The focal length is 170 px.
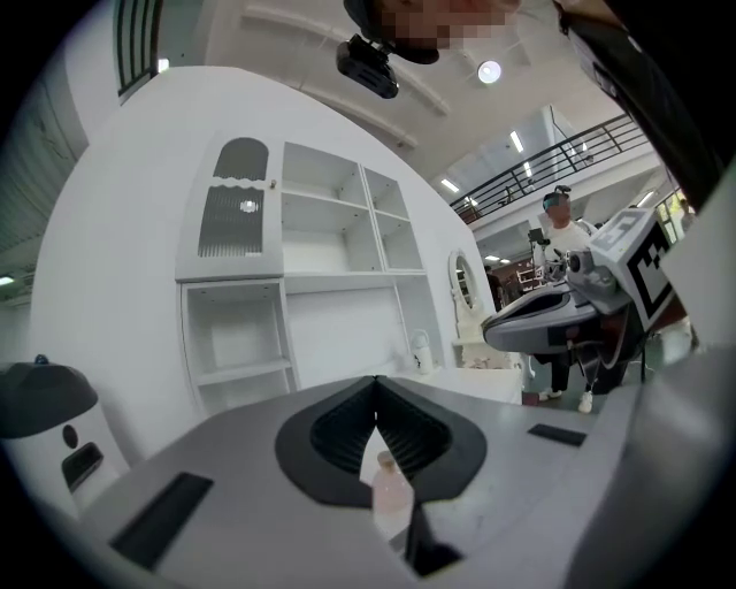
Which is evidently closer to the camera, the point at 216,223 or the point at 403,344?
the point at 216,223

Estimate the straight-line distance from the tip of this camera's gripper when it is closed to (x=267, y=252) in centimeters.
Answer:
49.4

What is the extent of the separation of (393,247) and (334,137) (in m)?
1.11

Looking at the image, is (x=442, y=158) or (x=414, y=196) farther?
(x=442, y=158)

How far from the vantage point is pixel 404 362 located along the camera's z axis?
0.99 m

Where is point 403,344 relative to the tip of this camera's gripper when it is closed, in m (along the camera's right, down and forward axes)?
(0.194, 0.266, 0.933)

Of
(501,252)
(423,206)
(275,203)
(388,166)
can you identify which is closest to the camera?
(275,203)

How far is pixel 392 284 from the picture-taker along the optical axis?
39.72 inches

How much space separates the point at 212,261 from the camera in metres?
0.36

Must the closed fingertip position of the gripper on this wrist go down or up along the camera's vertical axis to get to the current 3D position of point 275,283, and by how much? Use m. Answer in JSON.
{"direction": "up", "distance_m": 0.081}

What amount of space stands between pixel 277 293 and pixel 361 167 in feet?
2.56

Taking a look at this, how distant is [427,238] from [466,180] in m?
4.60

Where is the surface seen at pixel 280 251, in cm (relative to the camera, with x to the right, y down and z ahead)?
(-27.0, -12.5, 48.1)

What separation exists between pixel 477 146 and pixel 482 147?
0.47 m

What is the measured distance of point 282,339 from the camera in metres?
0.54

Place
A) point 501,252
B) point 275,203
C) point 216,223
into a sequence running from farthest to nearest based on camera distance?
point 501,252
point 275,203
point 216,223

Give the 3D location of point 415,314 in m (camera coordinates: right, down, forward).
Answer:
(0.263, 0.126, 0.989)

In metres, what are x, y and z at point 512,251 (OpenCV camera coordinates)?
(4.430, -1.300, 4.493)

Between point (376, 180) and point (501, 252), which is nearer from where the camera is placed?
point (376, 180)

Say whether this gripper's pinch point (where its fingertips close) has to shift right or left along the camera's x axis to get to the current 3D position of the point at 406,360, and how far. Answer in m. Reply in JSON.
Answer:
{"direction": "right", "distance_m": 0.211}

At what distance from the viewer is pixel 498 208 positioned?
11.042 feet

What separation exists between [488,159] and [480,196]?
4.387 ft

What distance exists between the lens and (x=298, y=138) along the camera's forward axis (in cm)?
93.5

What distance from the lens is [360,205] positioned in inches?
31.81

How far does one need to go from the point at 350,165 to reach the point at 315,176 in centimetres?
20.0

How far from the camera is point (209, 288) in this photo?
36.6 centimetres

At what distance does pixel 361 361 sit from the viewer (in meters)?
0.85
